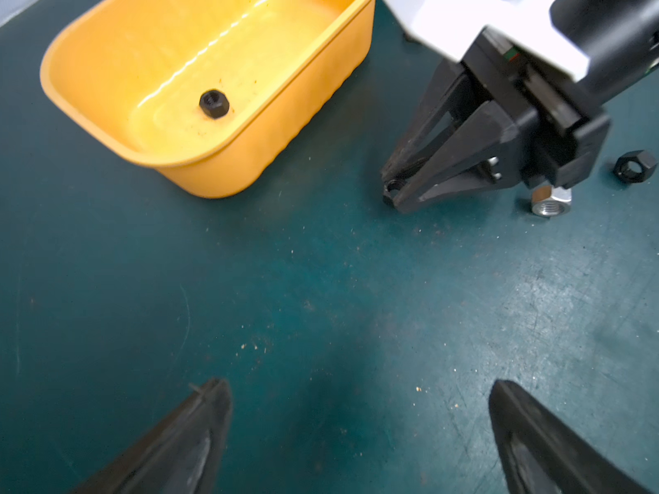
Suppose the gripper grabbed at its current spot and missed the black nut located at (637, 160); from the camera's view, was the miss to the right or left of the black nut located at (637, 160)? Left.
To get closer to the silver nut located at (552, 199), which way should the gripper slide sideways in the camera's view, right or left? Right.
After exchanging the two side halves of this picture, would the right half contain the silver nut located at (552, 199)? No.
